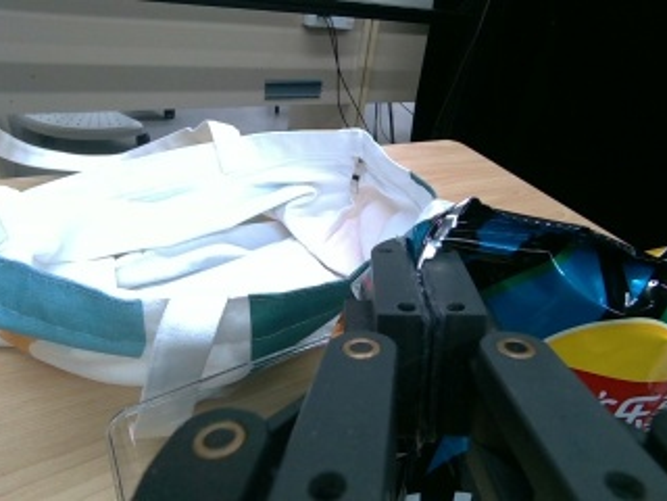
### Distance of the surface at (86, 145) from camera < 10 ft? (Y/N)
Y

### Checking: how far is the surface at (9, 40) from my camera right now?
3.9 ft

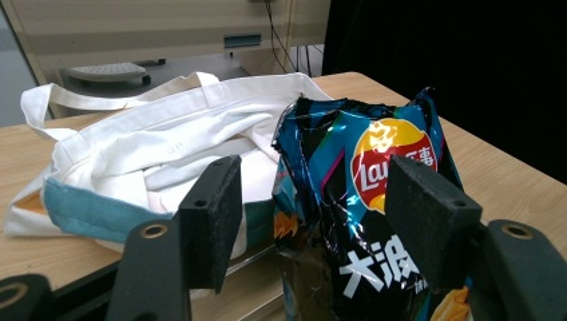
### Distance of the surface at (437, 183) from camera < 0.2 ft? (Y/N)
N

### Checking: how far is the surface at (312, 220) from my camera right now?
0.5 ft

